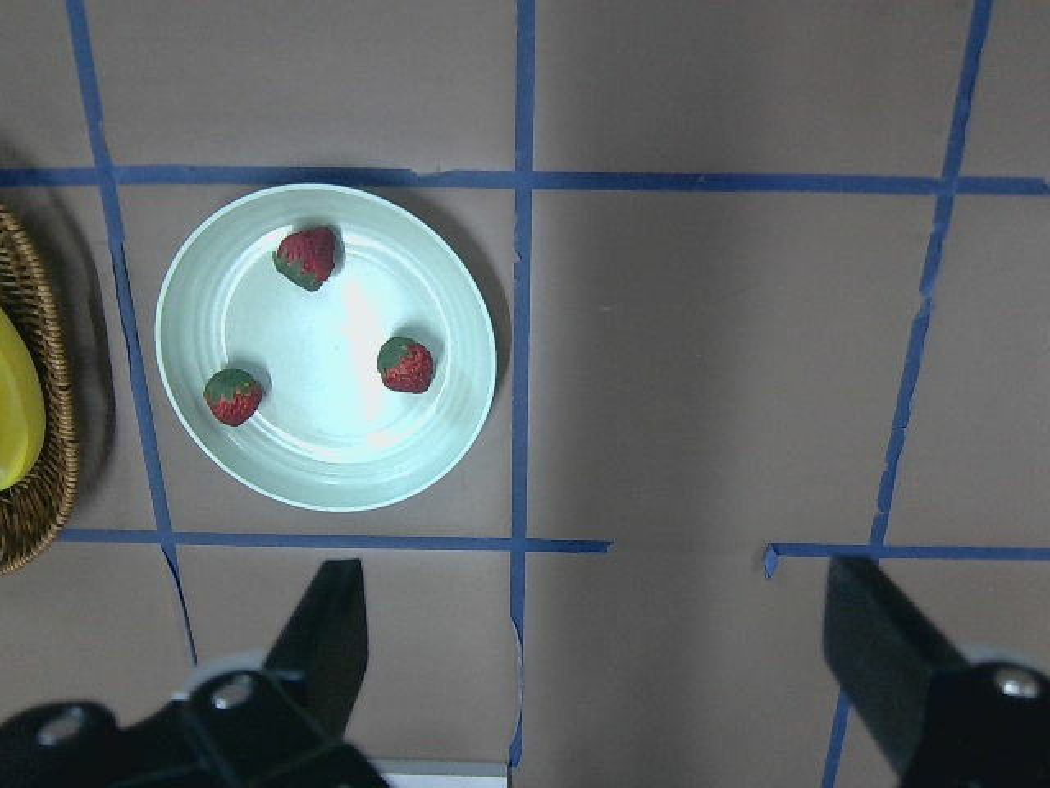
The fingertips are 0.308 meters off the table.
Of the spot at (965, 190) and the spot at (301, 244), the spot at (965, 190) is lower.
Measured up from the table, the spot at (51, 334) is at 0.038 meters.
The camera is 0.444 meters above the table.
